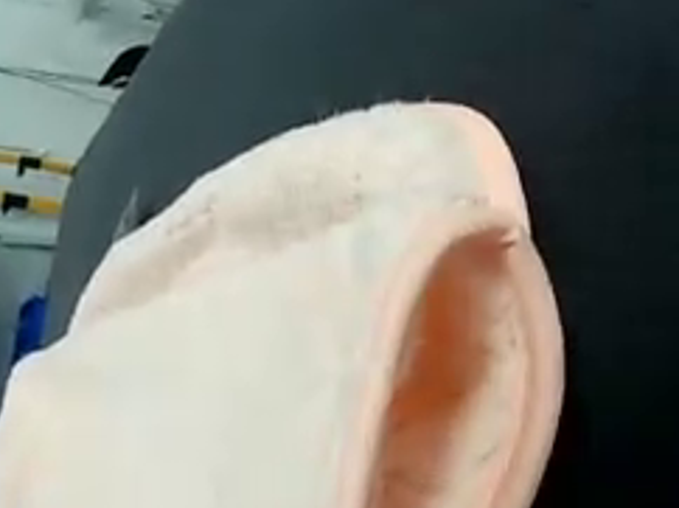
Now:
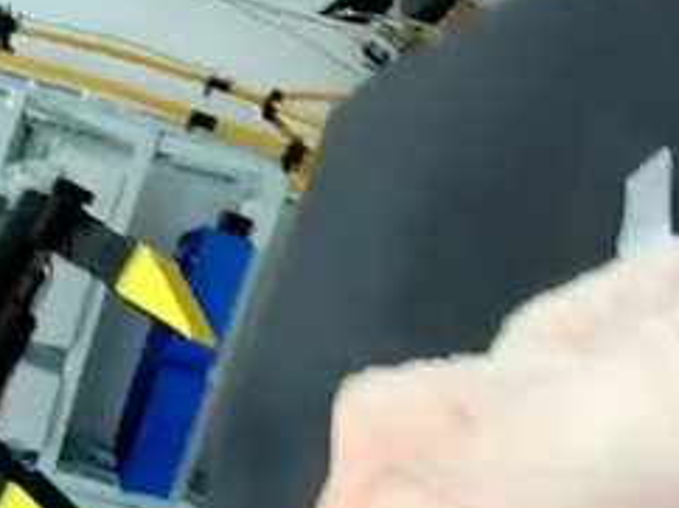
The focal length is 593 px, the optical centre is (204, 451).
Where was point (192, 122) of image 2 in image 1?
[6, 204]
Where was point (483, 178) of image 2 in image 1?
[101, 231]
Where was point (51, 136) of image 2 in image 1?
out of view
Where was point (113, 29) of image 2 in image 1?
out of view
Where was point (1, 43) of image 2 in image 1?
out of view
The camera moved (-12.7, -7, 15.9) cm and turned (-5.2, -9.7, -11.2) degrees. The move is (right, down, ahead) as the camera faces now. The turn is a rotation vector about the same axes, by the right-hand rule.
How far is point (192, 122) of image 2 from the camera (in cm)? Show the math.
In image 1: (6, 204)
Lens distortion: too large to triangulate
Depth ≈ 150.6 cm
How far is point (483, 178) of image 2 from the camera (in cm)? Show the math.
In image 1: (101, 231)
Lens distortion: too large to triangulate
Depth ≈ 28.5 cm
